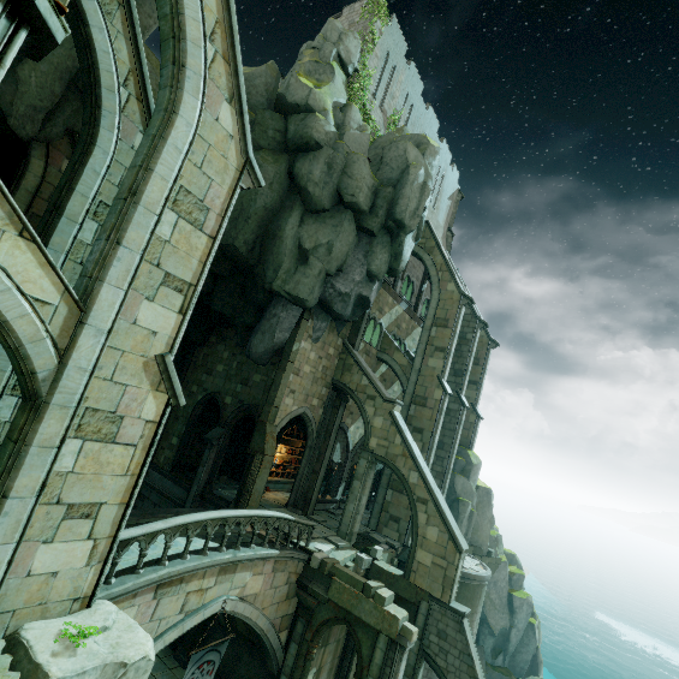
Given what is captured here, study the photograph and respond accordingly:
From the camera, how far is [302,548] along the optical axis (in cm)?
1606

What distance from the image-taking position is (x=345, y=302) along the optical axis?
20921 millimetres

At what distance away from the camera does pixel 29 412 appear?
739 centimetres

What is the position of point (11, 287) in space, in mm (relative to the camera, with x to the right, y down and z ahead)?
(-5756, -896, 6913)

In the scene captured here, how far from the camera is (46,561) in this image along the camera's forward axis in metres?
7.78

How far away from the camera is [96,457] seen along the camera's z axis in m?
8.32

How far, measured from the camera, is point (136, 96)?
39.8 ft

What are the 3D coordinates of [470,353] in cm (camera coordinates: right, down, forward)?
(963, 110, 2789)

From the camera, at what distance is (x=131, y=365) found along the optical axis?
8.70 metres

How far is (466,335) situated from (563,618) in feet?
262

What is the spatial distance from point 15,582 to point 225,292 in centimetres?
1608

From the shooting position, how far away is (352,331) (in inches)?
939

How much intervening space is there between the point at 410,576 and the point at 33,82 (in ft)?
79.4

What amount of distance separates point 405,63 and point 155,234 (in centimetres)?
2705

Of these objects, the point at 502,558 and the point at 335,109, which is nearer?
the point at 335,109

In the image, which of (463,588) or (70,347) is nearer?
(70,347)

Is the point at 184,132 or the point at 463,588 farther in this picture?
the point at 463,588

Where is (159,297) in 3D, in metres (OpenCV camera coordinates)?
(-4.16, -0.96, 9.03)

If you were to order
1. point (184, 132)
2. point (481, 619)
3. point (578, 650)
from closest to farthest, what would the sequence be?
point (184, 132) < point (481, 619) < point (578, 650)

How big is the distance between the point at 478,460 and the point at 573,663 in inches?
2742

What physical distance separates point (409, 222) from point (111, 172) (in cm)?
1419

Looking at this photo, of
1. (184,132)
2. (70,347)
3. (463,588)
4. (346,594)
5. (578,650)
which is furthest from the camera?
(578,650)

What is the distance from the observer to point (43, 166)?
597 inches
